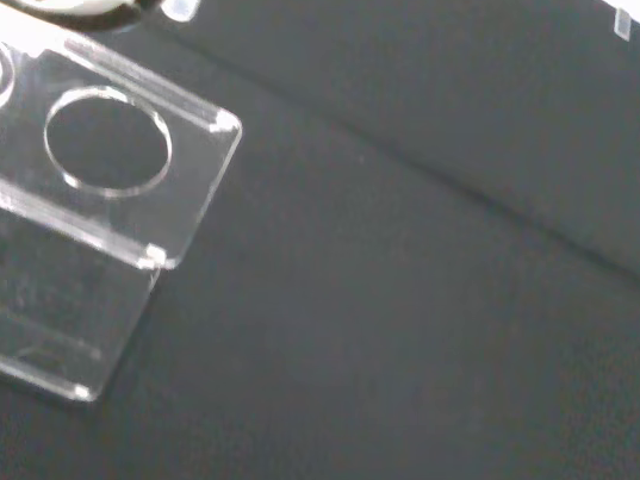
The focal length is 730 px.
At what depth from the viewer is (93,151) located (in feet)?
1.59

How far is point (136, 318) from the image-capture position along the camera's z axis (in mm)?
445

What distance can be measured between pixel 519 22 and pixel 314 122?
293mm

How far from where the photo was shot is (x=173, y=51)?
54.6 cm

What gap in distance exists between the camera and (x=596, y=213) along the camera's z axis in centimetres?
66.2

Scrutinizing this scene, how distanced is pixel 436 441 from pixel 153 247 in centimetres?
29.9

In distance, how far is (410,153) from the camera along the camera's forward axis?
1.968 feet

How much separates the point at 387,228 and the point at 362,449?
0.560ft

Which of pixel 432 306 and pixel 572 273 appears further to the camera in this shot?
pixel 572 273

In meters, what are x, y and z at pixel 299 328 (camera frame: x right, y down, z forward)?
(-0.014, 0.060, 0.489)

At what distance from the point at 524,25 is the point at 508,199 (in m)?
0.22

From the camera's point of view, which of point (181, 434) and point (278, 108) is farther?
point (278, 108)

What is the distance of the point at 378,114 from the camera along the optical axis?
0.60 meters

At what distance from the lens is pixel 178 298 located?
18.24 inches

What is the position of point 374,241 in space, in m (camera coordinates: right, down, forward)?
(0.041, 0.001, 0.546)

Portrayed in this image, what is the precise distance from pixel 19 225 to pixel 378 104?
30.2 cm

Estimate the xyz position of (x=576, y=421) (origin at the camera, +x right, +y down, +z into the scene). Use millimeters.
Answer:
(194, 138, 552)

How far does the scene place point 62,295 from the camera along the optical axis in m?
0.43

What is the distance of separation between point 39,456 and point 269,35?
362 mm

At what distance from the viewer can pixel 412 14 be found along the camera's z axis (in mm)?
675

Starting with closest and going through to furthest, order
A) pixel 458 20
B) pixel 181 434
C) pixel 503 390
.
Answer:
pixel 181 434
pixel 503 390
pixel 458 20

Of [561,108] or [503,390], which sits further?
[561,108]

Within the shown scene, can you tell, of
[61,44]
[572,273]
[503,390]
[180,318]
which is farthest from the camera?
[572,273]
